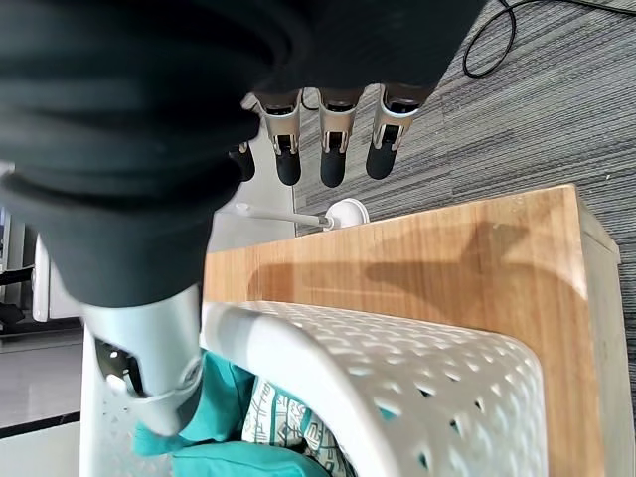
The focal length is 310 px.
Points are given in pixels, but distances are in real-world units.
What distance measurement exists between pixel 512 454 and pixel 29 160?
120 millimetres

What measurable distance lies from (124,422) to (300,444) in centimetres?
14.5

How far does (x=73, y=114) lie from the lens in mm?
41

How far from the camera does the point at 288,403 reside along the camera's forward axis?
0.154 m

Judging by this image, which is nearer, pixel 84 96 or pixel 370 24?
pixel 84 96

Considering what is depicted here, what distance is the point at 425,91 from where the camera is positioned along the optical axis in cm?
11.9

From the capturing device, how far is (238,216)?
791mm

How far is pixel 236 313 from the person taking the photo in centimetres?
8.6

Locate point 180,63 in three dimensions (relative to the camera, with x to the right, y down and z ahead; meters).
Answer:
(-0.017, -0.026, 0.043)

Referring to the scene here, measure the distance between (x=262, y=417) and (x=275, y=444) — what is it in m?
0.014

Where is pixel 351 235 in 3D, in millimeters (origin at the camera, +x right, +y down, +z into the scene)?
(37, -14, 240)

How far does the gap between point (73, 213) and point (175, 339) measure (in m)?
0.031

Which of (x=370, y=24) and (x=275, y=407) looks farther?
(x=275, y=407)

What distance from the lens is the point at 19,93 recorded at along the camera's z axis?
0.039 meters

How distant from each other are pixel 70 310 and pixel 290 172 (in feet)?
1.630

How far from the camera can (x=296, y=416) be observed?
152 millimetres

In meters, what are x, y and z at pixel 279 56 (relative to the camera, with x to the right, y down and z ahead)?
(-0.005, -0.039, 0.062)

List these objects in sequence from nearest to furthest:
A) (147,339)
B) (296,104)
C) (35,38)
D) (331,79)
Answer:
(35,38) < (147,339) < (331,79) < (296,104)

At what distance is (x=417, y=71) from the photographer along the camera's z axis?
0.264 ft

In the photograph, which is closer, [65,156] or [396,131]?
[65,156]

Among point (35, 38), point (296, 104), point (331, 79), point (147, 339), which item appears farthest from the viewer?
point (296, 104)

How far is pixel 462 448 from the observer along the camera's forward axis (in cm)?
6.3
